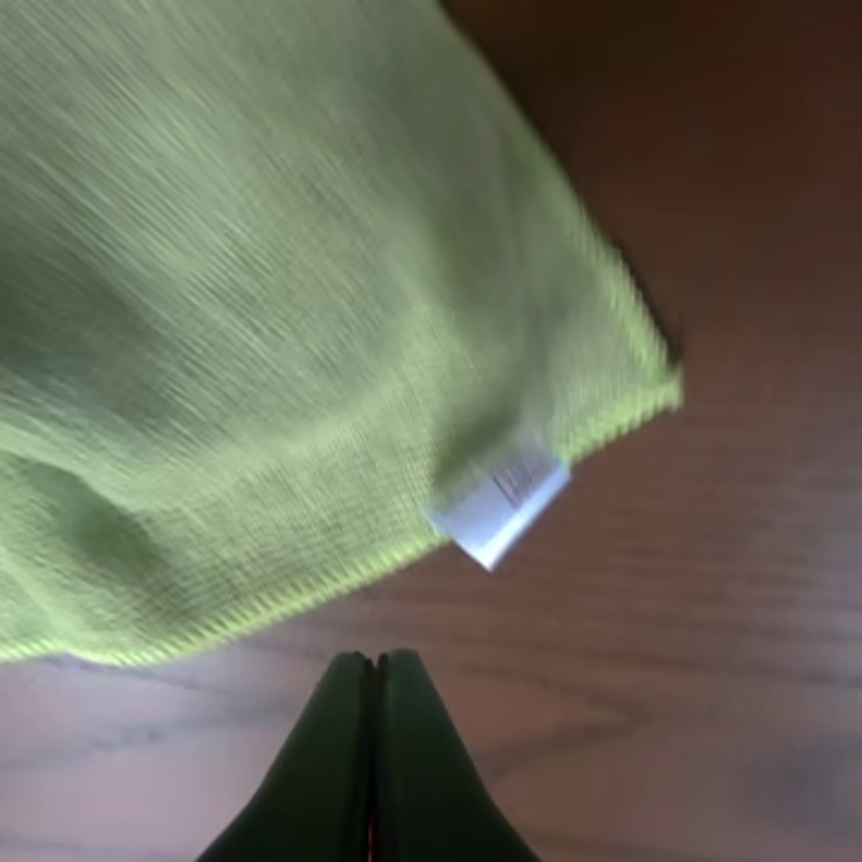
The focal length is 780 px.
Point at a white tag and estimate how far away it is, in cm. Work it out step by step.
Pixel: (487, 518)
Endpoints: (460, 544), (545, 447)
Span in pixels = sqrt((545 - 460)^2 + (544 - 447)^2) = 129 px
Physical span: about 2.6 cm
Distance = focal length * physical span / span in pixels = 780 * 2.6 / 129 = 15.7 cm
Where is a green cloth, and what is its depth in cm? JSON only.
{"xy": [108, 278], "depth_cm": 13.5}
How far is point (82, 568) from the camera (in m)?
0.162
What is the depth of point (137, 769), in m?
0.190
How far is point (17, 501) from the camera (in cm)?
15.4
